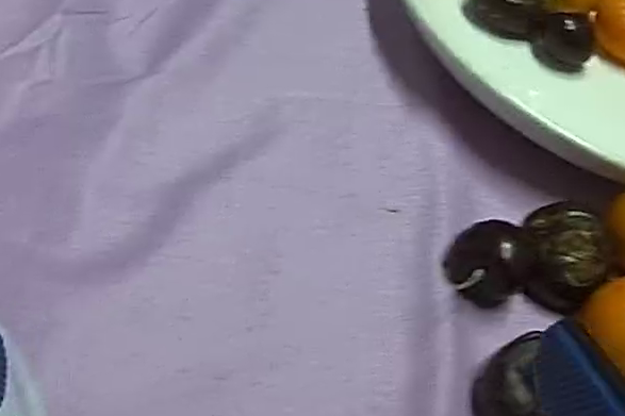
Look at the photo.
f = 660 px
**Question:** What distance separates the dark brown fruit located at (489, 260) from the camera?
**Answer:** ~21.1 centimetres

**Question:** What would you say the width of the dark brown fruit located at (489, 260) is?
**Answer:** ~3.0 centimetres

